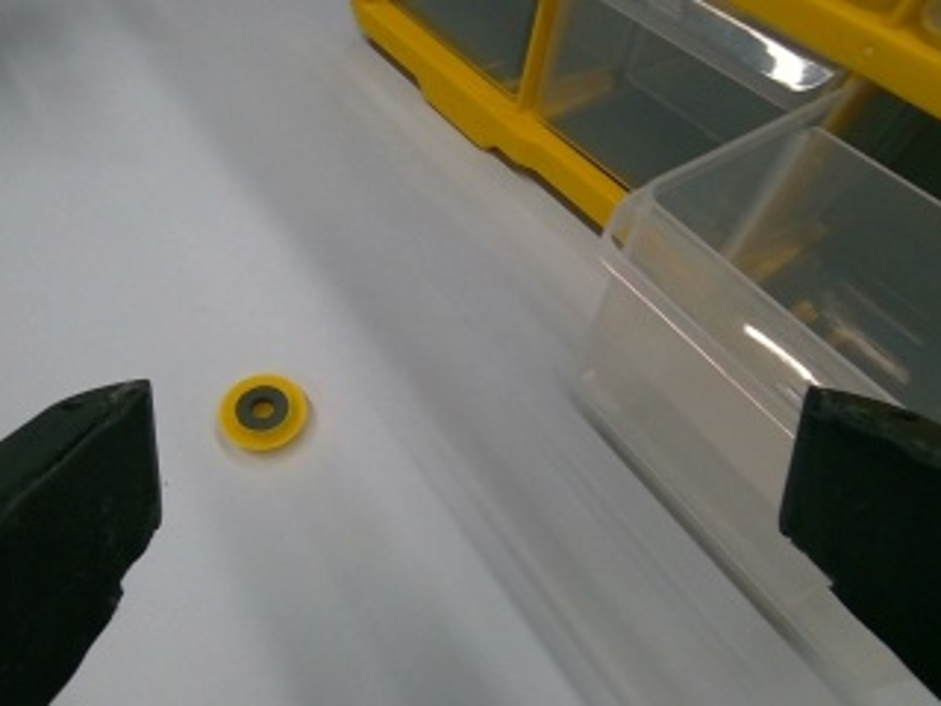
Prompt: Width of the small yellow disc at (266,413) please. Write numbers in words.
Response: Three centimetres

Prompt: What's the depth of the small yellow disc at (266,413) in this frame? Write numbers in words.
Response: Twenty-two centimetres

